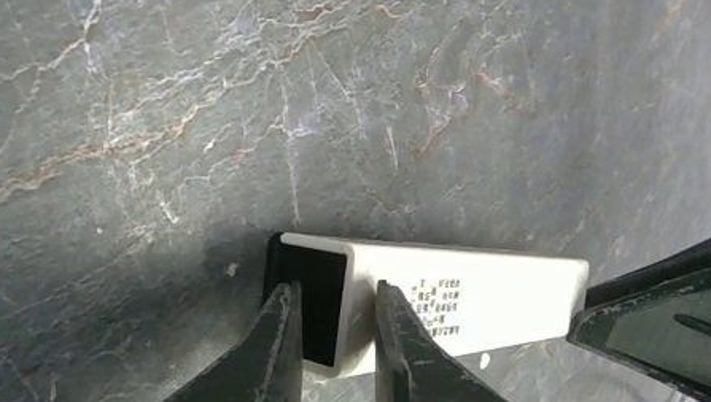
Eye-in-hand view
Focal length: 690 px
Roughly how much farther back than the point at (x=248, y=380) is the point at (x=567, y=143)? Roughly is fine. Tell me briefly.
205 mm farther.
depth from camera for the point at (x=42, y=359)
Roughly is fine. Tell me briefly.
Roughly 115 mm.
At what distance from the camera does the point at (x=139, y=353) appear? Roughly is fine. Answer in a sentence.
It's roughly 131 mm from the lens.
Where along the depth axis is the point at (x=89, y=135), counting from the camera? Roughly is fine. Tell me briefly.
Depth: 119 mm.
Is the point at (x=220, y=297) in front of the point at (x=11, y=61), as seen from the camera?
no
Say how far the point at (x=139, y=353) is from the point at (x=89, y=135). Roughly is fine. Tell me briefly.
About 43 mm.
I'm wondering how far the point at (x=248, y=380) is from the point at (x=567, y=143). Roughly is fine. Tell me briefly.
Best guess: 237 mm.
